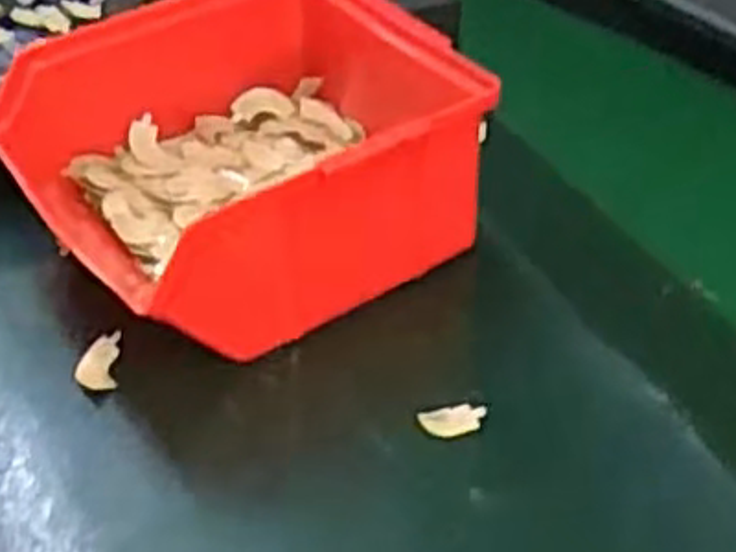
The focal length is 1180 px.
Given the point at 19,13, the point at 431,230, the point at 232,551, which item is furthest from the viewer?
the point at 19,13

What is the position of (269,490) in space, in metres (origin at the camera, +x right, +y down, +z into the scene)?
(-0.028, 0.061, 0.339)

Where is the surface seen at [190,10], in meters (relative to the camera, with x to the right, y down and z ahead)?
(-0.063, -0.095, 0.419)

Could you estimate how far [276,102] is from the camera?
45.1 cm

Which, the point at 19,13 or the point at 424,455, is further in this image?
the point at 19,13

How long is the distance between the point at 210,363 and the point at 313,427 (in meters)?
0.04

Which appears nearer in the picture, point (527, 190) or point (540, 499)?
point (540, 499)

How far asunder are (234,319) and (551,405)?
9.8 cm

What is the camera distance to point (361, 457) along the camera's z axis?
1.120 feet

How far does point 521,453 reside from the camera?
0.34 metres

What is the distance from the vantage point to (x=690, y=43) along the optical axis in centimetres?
49.7

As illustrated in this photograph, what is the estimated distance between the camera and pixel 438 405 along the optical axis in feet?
1.16

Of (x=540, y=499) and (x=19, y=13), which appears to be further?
(x=19, y=13)

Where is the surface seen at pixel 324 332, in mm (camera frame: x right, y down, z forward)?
(-14, 18, 376)

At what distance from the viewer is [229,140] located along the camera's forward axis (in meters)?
0.44

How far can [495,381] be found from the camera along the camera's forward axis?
36.0cm

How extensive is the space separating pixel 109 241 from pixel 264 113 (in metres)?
0.09

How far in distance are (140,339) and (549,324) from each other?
0.13 meters

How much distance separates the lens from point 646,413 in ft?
1.13

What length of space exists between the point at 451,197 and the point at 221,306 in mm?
84

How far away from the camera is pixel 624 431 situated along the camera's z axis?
34.0 cm

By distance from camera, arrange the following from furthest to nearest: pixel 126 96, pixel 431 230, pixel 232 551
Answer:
1. pixel 126 96
2. pixel 431 230
3. pixel 232 551

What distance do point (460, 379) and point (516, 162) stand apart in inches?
4.79
